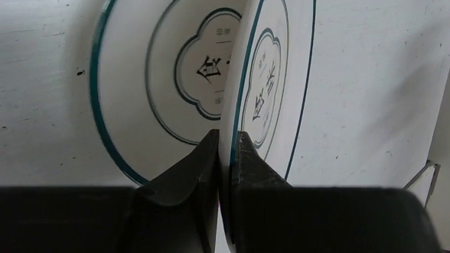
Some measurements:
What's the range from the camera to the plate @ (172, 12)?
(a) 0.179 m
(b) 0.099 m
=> a
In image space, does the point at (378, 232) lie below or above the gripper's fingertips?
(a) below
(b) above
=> a
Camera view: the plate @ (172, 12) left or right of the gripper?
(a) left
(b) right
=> a
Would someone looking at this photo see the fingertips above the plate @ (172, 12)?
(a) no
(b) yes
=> a
